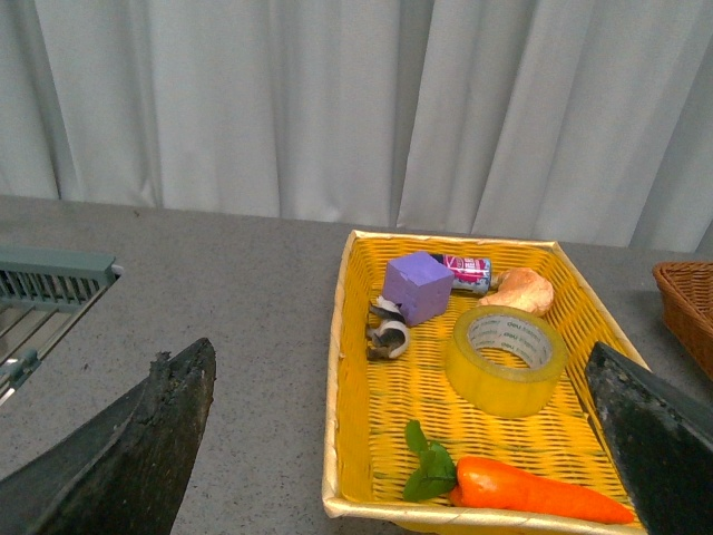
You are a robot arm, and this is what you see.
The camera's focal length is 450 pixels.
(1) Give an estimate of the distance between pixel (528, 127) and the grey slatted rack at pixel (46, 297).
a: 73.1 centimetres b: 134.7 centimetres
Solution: a: 73.1 centimetres
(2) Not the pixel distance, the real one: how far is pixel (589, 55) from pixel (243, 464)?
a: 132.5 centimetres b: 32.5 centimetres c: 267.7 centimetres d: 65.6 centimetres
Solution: d: 65.6 centimetres
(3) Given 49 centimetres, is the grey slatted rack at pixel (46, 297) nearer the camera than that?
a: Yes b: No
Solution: b: No
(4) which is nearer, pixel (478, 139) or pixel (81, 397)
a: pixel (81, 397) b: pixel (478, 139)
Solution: a: pixel (81, 397)
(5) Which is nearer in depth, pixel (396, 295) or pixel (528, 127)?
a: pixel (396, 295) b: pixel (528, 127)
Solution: a: pixel (396, 295)
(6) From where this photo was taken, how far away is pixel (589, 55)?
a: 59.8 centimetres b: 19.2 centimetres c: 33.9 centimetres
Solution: a: 59.8 centimetres
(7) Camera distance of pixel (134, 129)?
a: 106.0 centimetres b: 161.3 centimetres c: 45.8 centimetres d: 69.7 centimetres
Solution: d: 69.7 centimetres
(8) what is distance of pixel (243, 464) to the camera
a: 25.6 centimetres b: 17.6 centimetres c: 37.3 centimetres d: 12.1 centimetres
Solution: c: 37.3 centimetres
